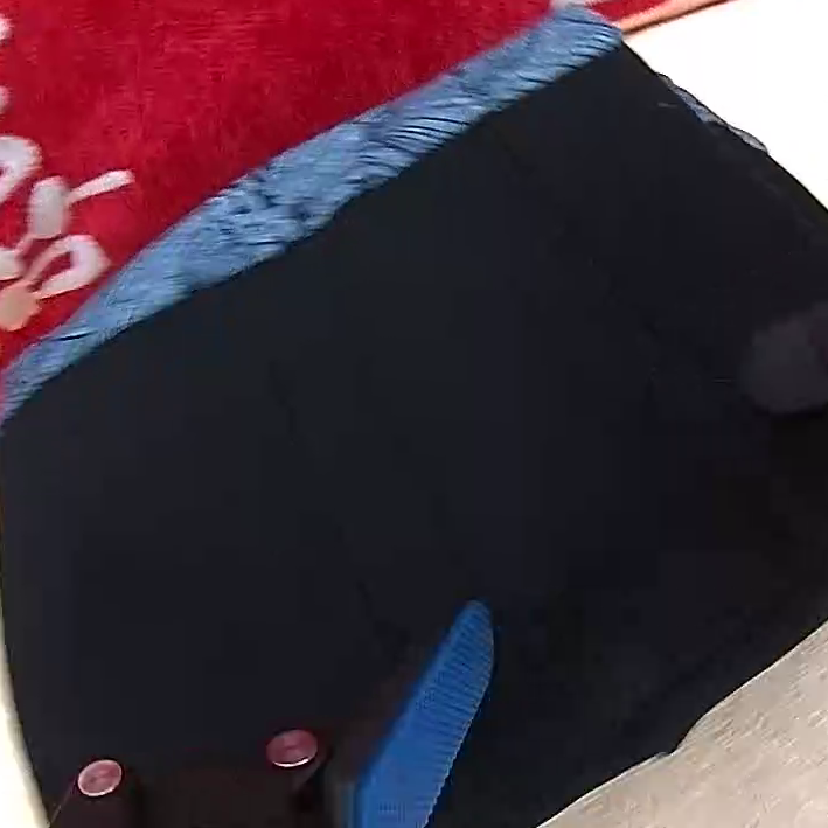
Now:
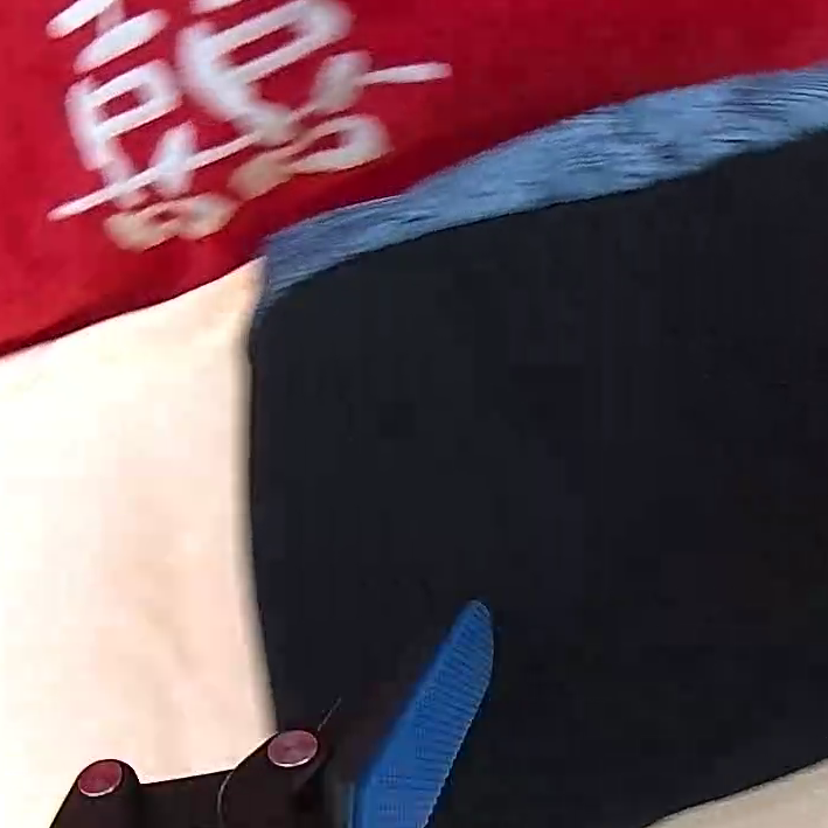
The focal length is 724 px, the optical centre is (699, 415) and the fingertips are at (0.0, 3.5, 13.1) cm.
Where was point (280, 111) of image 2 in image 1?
[2, 249]
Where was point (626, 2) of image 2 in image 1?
[275, 58]
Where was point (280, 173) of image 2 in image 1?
[28, 303]
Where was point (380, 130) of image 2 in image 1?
[96, 243]
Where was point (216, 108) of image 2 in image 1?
out of view
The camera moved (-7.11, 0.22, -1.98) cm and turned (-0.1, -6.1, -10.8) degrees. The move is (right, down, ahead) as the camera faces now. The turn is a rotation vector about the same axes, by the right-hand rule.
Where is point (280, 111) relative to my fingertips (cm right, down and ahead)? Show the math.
Match in image 1: (2, 249)
Lens distortion: too large to triangulate
Depth by eye ≈ 21.7 cm
Right of the camera ≈ -15.4 cm
Down from the camera ≈ -11.2 cm
Offset = (right, down, depth) - fingertips = (-15.4, -11.2, 21.7) - (0.0, 3.5, 13.1) = (-15.4, -14.7, 8.6) cm
Between the fingers? no
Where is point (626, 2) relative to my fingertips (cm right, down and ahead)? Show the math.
Match in image 1: (275, 58)
Lens distortion: too large to triangulate
Depth by eye ≈ 22.7 cm
Right of the camera ≈ -2.6 cm
Down from the camera ≈ -14.7 cm
Offset = (right, down, depth) - fingertips = (-2.6, -14.7, 22.7) - (0.0, 3.5, 13.1) = (-2.6, -18.2, 9.6) cm
Between the fingers? no
